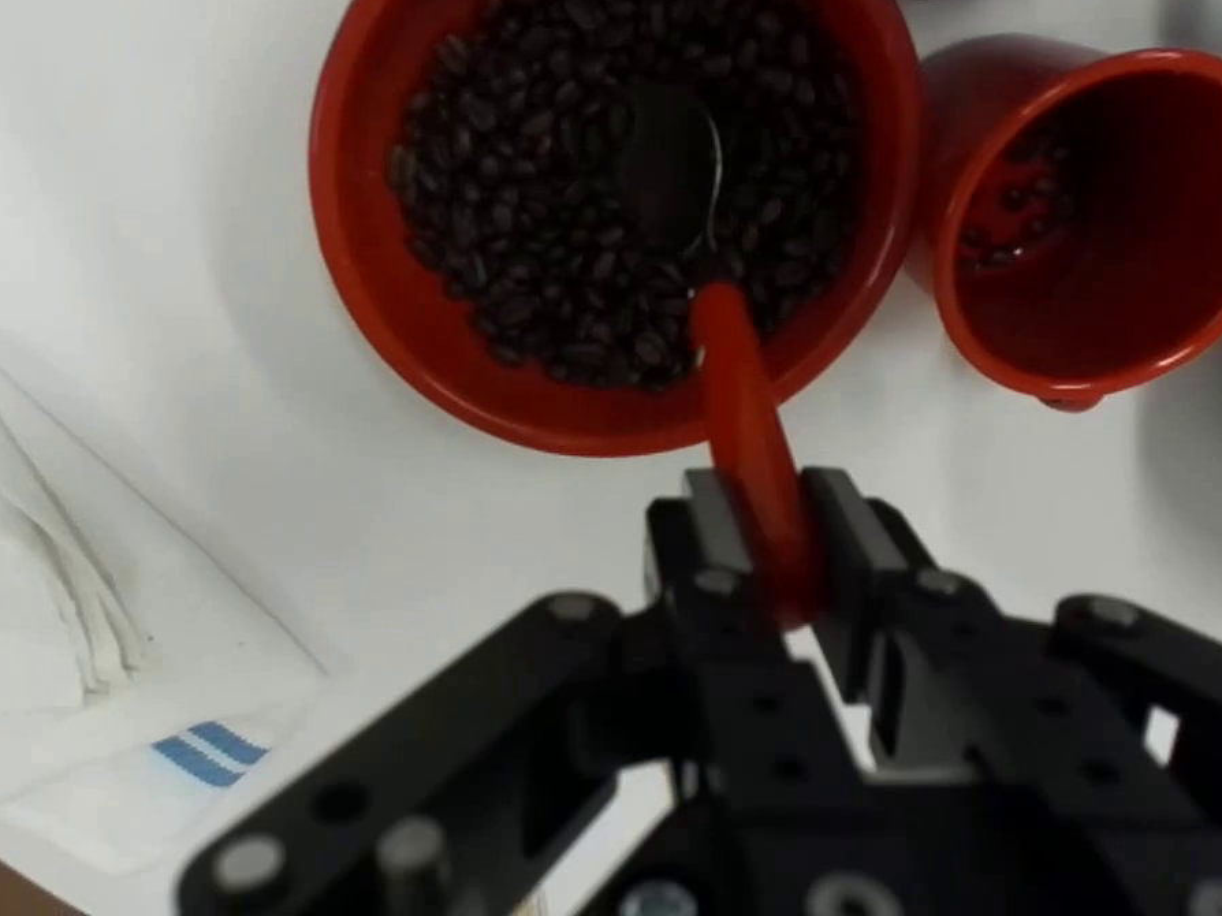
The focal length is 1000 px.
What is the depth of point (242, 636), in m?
0.382
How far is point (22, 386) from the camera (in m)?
0.337
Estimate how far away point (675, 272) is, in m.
0.307
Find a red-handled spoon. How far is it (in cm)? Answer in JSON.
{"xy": [738, 369], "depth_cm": 18.2}
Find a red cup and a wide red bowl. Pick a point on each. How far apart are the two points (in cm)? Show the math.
Red cup: pixel (1192, 192), depth ≈ 26.8 cm
Wide red bowl: pixel (580, 425), depth ≈ 29.6 cm
Difference across the image ≈ 17.5 cm
Depth difference = 29.6 - 26.8 = 2.8 cm
Total distance = sqrt(difference across the image^2 + depth difference^2) = sqrt(17.5^2 + 2.8^2) = 17.7 cm
